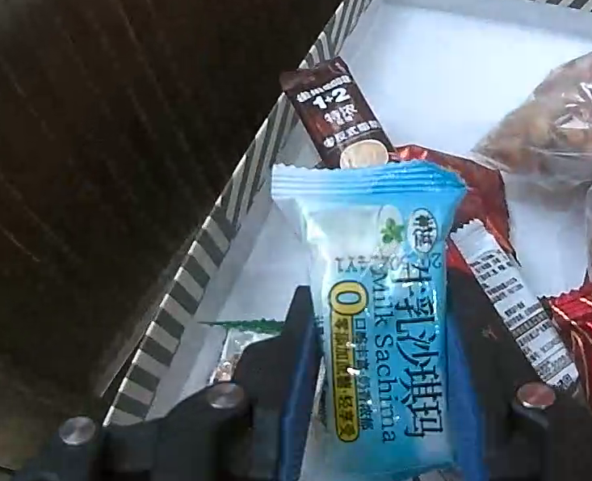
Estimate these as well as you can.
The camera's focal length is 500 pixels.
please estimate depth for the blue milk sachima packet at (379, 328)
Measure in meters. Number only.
0.106
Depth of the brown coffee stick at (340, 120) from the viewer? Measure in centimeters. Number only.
16.6
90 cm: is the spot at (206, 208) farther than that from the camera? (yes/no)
No.
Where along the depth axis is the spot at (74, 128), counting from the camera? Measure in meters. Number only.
0.297
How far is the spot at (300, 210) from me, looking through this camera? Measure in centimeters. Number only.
12.0
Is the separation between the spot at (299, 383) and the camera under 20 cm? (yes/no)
Yes.
